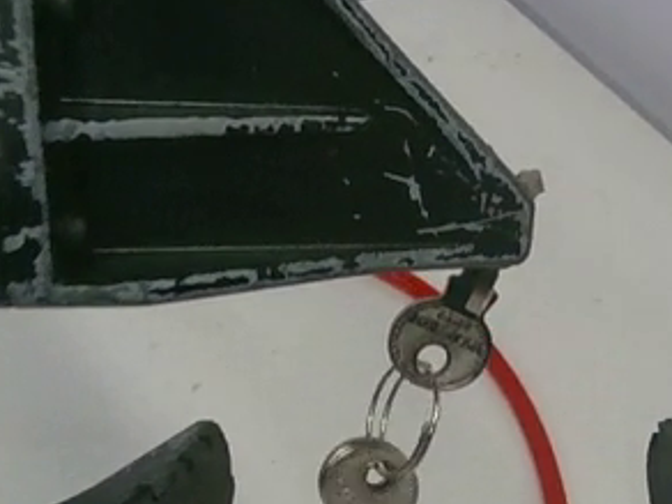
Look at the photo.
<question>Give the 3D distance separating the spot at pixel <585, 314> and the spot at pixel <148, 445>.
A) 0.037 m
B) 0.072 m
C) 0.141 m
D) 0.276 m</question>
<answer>D</answer>
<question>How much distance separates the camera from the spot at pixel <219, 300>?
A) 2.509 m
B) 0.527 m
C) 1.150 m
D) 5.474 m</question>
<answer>B</answer>
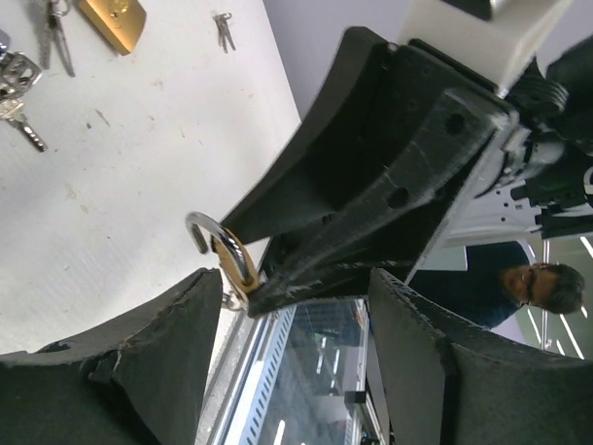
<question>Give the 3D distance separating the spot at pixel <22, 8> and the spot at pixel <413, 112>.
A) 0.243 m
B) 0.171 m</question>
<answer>A</answer>
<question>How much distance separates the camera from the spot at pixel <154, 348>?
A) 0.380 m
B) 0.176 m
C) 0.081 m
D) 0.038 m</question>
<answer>C</answer>
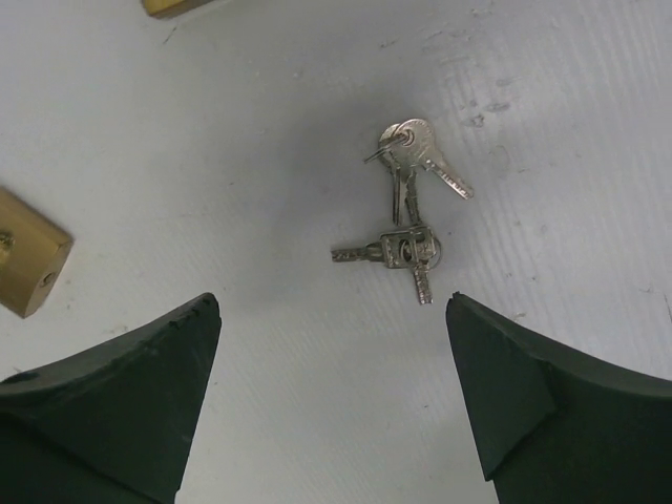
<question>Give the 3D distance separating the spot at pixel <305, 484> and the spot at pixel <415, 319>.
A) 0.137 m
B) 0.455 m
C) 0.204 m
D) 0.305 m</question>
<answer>A</answer>
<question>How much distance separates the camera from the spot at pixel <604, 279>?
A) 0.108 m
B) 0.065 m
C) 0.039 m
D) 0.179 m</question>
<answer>D</answer>
